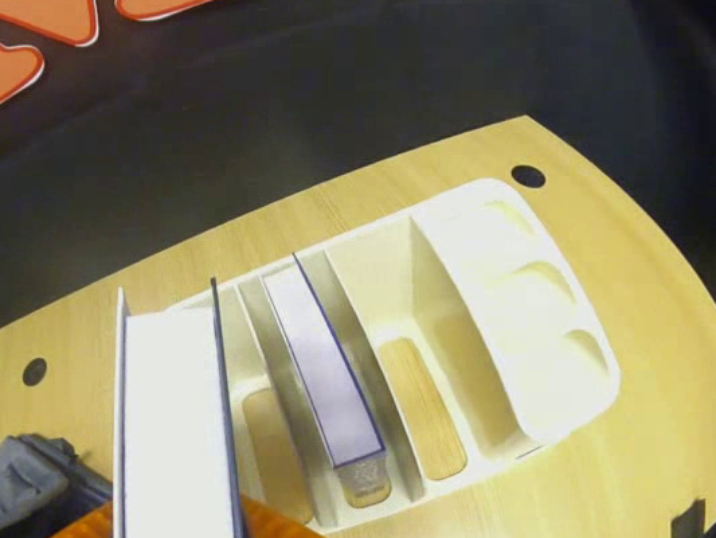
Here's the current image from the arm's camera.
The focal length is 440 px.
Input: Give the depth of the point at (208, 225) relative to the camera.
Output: Maybe 638 mm.
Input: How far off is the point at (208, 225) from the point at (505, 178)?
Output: That's roughly 490 mm.
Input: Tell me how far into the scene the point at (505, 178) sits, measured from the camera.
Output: It's about 663 mm away.
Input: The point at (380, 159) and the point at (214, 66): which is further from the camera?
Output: The point at (380, 159), I'd say.
